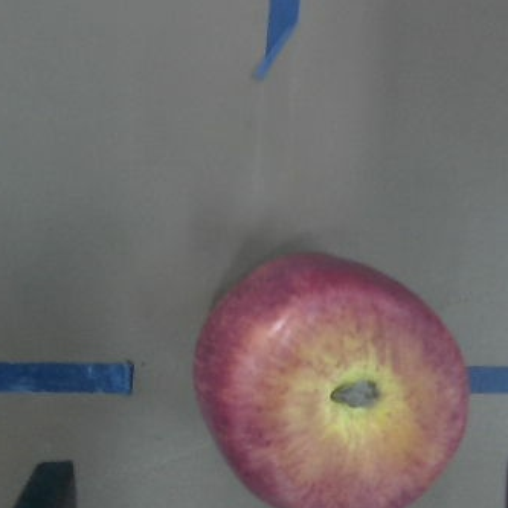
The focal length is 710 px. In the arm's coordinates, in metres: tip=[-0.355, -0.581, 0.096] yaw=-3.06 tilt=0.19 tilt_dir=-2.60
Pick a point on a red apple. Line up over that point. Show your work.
Red apple: at (330, 377)
Where the gripper would land: (256, 426)
Gap right in the image ≈ 0.020 m
Gap up in the image ≈ 0.013 m
Image right, in the arm's axes = (cos(yaw), sin(yaw)) = (cos(-3.06), sin(-3.06)) = (-0.997, -0.082)
Image up, in the arm's axes = (-sin(yaw), cos(yaw)) = (0.082, -0.997)
Move = gap right × image right + gap up × image up = 0.020 × (-0.997, -0.082) + 0.013 × (0.082, -0.997) = (-0.019, -0.015) m
Target = tip + move = (-0.355, -0.581) + (-0.019, -0.015) = (-0.374, -0.596) m
Length of the move = √((-0.019)² + (-0.015)²) = 0.024 m
Lined up before moving (within 0.02 m)? 0.024 ≥ 0.02, so no
